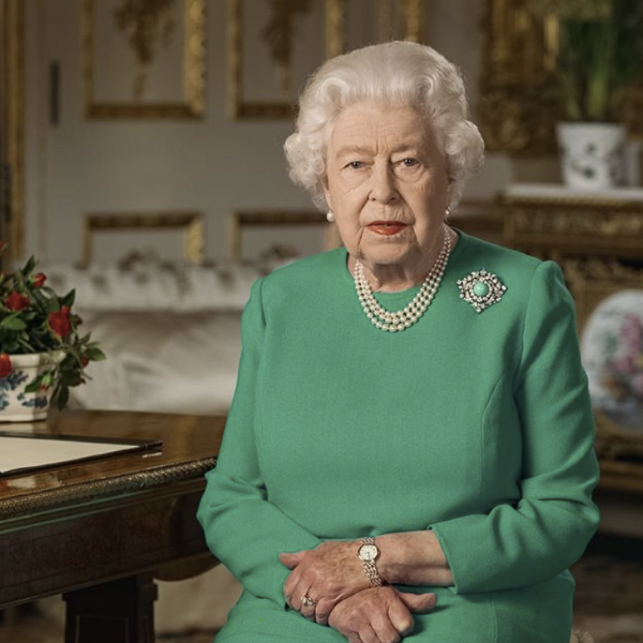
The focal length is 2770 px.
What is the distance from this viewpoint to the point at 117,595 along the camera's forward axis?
4.47 m

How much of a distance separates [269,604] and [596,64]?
571cm

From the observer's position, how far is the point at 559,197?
9.15 m

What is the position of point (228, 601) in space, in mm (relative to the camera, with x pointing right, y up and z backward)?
(-244, -736, -7289)

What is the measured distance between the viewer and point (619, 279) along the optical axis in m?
9.01

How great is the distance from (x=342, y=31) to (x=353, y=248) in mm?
6609

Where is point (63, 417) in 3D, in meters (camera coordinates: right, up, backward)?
(-0.45, -0.17, -4.88)

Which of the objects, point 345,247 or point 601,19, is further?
point 601,19

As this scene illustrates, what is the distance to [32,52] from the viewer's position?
30.0ft

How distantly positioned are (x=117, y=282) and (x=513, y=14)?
277cm

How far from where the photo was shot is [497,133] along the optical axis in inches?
409

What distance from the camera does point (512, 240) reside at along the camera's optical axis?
9340mm

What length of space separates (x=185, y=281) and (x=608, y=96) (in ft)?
6.12

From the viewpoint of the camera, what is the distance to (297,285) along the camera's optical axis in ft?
14.2

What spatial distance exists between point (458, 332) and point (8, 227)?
4.98 m

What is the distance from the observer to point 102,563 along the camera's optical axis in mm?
4028

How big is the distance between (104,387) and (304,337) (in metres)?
3.09

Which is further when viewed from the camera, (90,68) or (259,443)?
(90,68)

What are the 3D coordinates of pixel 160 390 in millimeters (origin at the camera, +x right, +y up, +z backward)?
(-451, -192, -7758)

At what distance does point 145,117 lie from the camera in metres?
9.78
